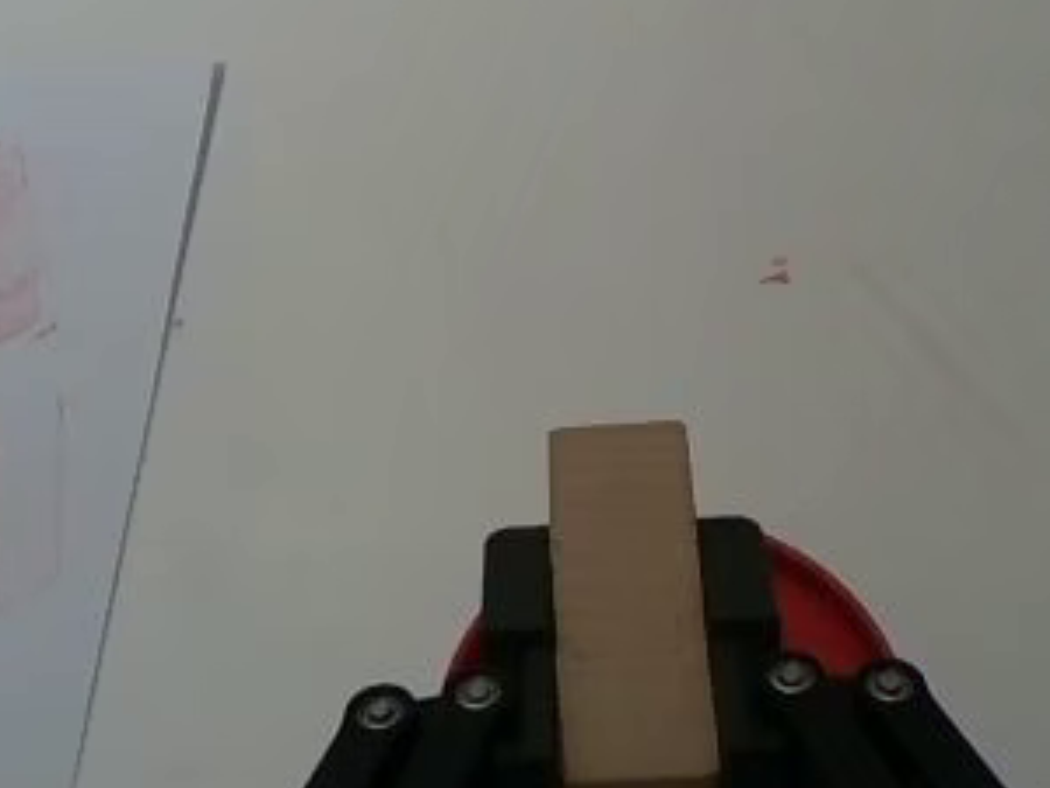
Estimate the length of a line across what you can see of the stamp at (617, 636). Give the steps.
Actual size: about 1.7 cm
Edges: (556, 639), (706, 632)
Size in pixels = sqrt((706 - 556)^2 + (639 - 632)^2) = 150 px
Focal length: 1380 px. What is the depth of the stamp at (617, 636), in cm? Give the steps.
Depth = focal length * actual size / size in pixels = 1380 * 1.7 / 150 = 15.6 cm
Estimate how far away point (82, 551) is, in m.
0.219
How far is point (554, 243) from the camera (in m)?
0.251
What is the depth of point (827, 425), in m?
0.226
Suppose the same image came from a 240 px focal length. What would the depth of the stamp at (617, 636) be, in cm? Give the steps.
Depth = focal length * actual size / size in pixels = 240 * 1.7 / 150 = 2.7 cm
